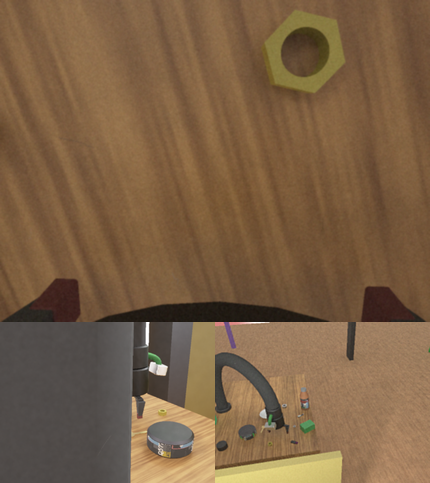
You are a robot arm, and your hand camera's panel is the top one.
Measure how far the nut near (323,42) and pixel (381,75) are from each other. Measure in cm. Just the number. 2.2
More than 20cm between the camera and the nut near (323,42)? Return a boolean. False
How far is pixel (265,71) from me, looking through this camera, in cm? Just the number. 9.9
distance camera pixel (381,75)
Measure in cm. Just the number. 9.8
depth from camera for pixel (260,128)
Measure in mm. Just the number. 103
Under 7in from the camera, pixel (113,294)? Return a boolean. True
